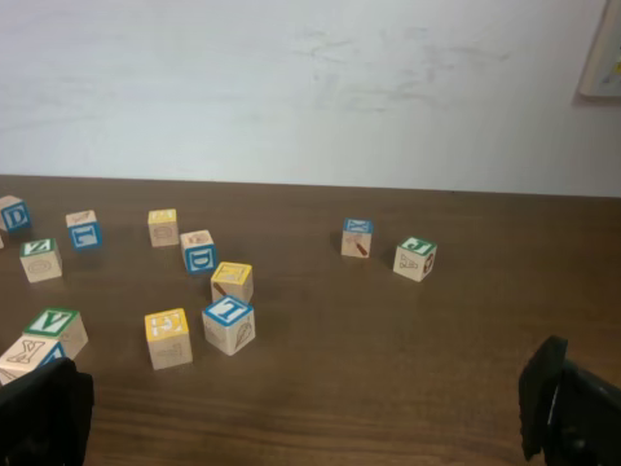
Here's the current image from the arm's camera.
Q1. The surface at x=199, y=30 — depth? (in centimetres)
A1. About 54.0 centimetres

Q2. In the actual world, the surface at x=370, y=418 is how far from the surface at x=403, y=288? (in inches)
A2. About 6.4 inches

